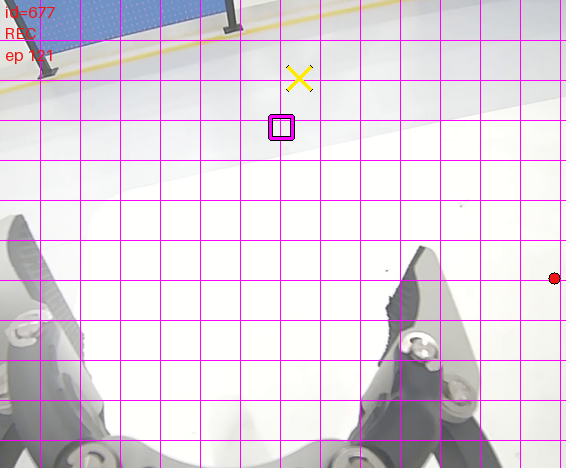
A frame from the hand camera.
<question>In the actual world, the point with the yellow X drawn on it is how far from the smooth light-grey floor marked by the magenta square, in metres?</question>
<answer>0.49</answer>
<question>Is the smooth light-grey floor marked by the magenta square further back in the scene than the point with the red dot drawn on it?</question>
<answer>Yes.</answer>
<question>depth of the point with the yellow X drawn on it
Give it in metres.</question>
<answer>2.05</answer>
